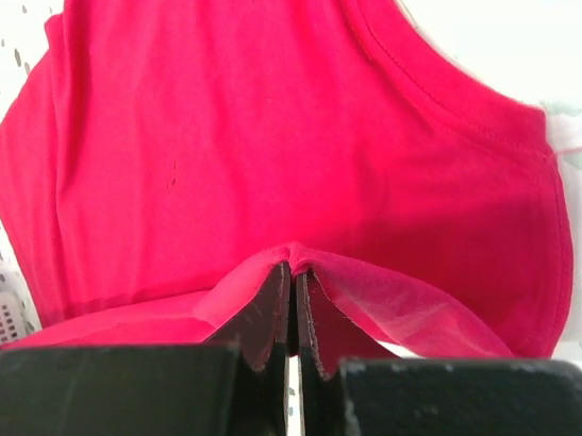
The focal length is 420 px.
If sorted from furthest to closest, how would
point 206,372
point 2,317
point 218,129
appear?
point 2,317
point 218,129
point 206,372

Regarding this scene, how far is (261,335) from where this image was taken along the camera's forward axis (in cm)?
8.4

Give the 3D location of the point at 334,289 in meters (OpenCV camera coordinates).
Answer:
(0.017, 0.028, 0.160)

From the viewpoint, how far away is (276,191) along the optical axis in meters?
0.284

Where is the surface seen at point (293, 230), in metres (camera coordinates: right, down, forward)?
(0.001, 0.008, 0.283)

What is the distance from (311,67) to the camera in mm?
249

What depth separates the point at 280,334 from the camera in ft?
0.285

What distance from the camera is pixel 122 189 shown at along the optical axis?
38.8 cm

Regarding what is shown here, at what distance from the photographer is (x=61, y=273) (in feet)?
1.634

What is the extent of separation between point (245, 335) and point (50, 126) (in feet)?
1.450

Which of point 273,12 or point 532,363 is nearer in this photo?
point 532,363

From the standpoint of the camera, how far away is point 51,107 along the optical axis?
0.425m

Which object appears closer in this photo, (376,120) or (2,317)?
(376,120)

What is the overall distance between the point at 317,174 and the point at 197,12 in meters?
0.143

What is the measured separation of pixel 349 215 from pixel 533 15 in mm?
135

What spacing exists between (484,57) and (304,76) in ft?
0.330

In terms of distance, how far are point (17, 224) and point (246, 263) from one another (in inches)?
15.72

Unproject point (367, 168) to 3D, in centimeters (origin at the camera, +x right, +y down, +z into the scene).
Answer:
(4.4, -2.8, 24.2)

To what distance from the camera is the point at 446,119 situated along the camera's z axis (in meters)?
0.210

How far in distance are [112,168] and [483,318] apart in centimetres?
33.3

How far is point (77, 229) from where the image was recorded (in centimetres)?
44.9

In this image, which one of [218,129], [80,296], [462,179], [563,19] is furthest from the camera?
[80,296]

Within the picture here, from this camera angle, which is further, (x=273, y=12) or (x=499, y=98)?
(x=273, y=12)
